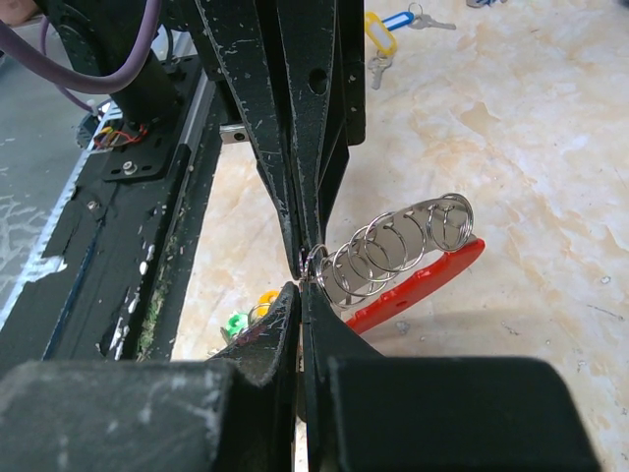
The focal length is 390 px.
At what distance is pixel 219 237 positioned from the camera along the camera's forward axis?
0.33 metres

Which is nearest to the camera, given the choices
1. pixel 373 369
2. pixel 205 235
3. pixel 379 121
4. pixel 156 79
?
pixel 373 369

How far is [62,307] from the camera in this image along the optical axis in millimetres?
314

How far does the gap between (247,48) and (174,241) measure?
0.819 feet

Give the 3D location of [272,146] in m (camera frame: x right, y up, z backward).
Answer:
(-0.017, 0.037, -0.154)

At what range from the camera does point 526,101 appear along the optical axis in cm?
33.2

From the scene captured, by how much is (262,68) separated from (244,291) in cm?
18.3

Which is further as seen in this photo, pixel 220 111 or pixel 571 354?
pixel 220 111

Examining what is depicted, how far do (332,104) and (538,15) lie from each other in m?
0.37

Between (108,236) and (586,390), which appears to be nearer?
(586,390)

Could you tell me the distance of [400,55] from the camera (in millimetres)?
404

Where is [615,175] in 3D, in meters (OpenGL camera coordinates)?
(0.218, 0.046, -0.275)

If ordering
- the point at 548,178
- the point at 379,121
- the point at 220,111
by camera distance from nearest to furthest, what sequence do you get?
the point at 548,178 → the point at 379,121 → the point at 220,111

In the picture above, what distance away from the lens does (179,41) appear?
50.7 centimetres

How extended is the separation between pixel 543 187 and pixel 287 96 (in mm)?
224

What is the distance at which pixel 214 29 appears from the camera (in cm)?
13.8

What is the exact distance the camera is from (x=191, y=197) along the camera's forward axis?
0.38 metres

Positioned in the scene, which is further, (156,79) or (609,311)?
(156,79)

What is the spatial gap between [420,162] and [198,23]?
218 millimetres

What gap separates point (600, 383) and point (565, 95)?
0.24 meters

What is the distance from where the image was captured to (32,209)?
0.39 m

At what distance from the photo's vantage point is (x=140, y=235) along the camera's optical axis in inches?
13.55

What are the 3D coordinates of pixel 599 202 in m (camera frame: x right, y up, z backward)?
(0.200, 0.026, -0.267)
